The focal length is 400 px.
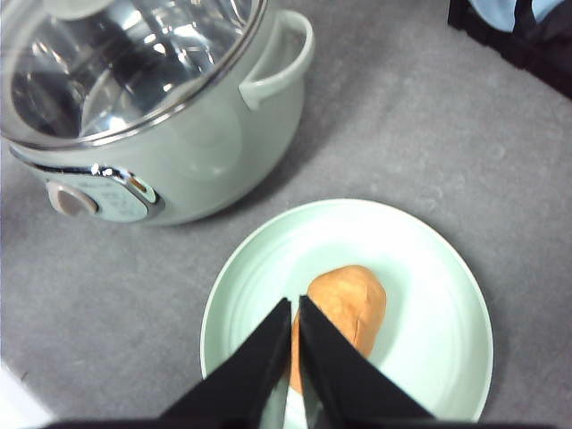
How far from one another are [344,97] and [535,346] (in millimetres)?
268

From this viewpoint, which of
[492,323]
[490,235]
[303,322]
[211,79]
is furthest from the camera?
[490,235]

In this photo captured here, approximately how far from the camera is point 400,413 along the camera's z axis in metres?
0.07

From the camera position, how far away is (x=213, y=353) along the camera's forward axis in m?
0.30

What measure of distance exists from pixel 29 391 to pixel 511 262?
0.40 m

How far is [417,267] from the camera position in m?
0.31

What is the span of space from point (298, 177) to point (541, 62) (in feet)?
0.77

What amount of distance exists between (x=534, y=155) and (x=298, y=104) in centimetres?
20.0

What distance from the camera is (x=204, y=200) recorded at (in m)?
0.33

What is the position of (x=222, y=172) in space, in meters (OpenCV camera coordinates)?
(-0.055, -0.031, 0.311)

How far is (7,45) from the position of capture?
1.103 feet

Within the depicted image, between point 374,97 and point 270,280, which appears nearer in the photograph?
point 270,280

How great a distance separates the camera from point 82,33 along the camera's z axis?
380mm

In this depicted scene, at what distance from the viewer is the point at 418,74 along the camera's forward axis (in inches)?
15.66

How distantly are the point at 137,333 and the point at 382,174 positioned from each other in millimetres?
250

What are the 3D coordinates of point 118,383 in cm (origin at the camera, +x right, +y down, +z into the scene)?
(-14.0, 13.6, 32.5)

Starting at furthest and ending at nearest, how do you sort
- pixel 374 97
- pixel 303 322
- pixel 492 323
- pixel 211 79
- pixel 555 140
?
1. pixel 374 97
2. pixel 555 140
3. pixel 492 323
4. pixel 211 79
5. pixel 303 322

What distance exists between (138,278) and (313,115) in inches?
8.88

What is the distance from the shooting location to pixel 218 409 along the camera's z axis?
0.226 ft

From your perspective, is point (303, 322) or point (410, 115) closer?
point (303, 322)

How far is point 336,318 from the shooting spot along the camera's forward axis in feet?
0.82

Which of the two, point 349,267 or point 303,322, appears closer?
point 303,322

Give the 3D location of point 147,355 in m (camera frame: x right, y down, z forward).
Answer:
(-0.119, 0.115, 0.330)
